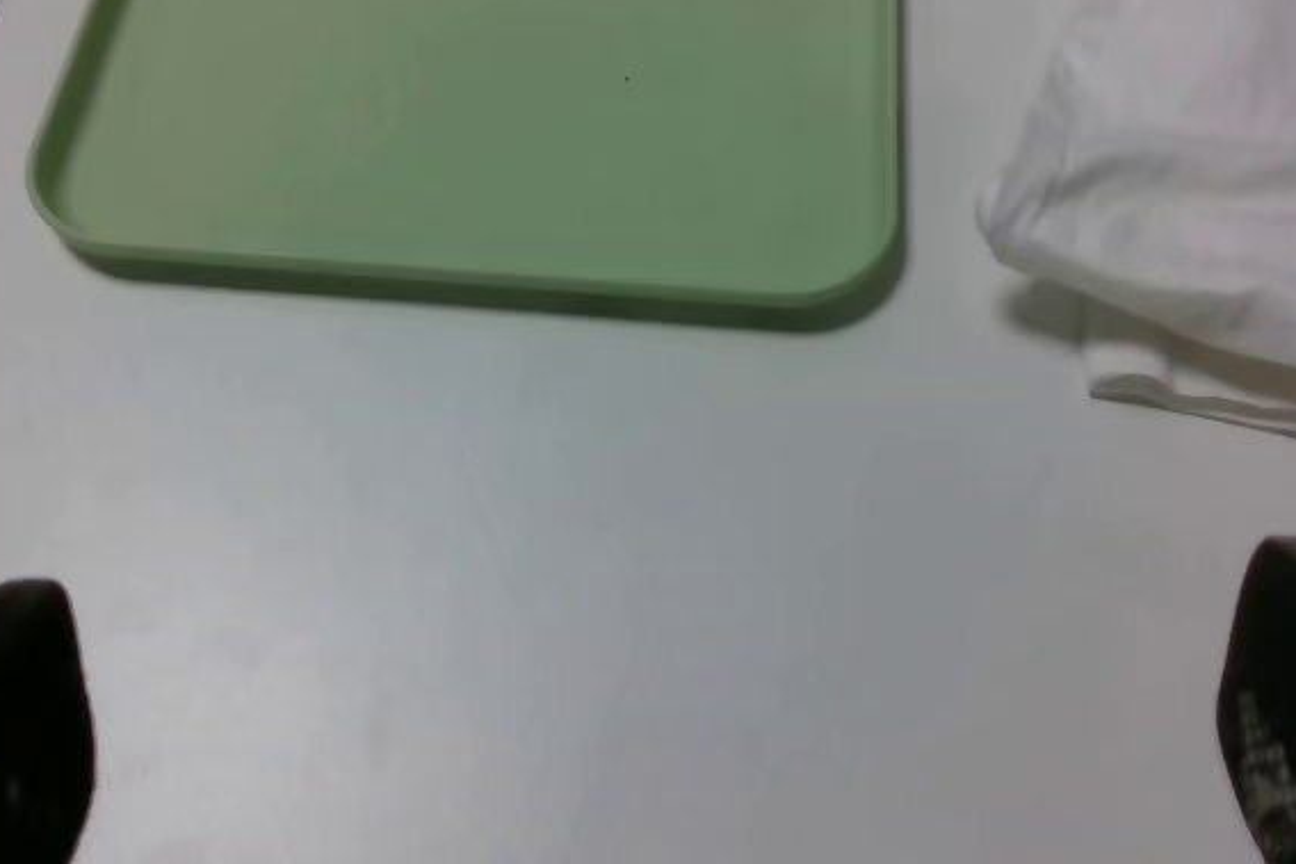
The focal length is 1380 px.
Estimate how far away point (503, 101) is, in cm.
44.2
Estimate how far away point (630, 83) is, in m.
0.445
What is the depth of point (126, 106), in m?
0.441
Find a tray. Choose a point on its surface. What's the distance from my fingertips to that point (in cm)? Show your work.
Where the fingertips would meet: pixel (640, 663), depth ≈ 12.4 cm
Tray: pixel (473, 19), depth ≈ 45.9 cm
Ahead = object depth - fingertip depth = 45.9 - 12.4 = 33.5 cm
Right of the fingertips ≈ -4.6 cm
Down from the fingertips ≈ -13.2 cm
Total distance = √(ahead² + right² + down²) = √(33.5² + (-4.6)² + (-13.2)²) = 36.3 cm
